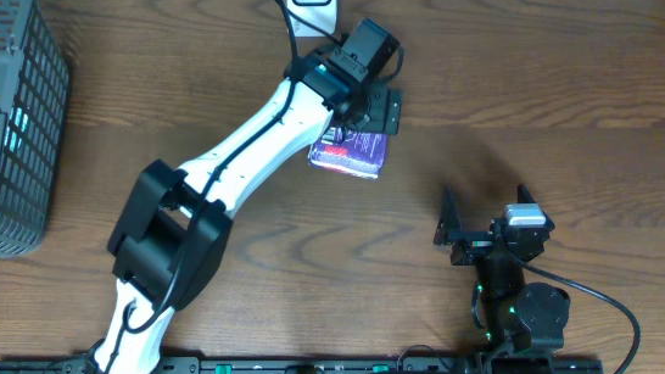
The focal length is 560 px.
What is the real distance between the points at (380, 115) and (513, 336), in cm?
31.5
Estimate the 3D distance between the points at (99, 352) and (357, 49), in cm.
46.4
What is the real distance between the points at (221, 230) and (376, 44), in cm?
30.3
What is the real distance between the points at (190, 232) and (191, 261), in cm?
2.8
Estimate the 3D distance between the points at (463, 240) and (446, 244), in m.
0.034
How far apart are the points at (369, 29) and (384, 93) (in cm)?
13.4
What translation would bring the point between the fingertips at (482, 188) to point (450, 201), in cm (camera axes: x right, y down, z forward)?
-5.3, 1.6, -2.6
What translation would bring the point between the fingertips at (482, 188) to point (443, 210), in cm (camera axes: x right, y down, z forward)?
-5.5, 3.0, -0.5
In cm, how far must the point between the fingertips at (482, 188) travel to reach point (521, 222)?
6.9
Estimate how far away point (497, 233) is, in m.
0.701
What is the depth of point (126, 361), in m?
0.620
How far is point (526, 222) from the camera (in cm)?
75.8
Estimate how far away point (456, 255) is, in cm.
72.7
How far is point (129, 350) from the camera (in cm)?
60.4
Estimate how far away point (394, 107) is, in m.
0.766
